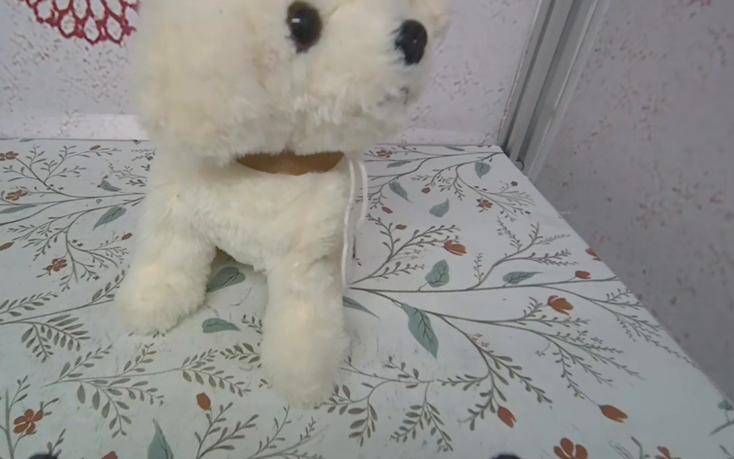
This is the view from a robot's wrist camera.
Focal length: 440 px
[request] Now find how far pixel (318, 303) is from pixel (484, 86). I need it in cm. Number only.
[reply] 37.9
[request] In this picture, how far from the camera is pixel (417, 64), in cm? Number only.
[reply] 16.7
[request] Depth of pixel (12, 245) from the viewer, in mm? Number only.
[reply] 275
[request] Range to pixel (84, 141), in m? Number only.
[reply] 0.408
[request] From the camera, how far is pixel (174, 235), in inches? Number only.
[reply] 8.8
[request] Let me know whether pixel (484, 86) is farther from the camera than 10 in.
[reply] Yes
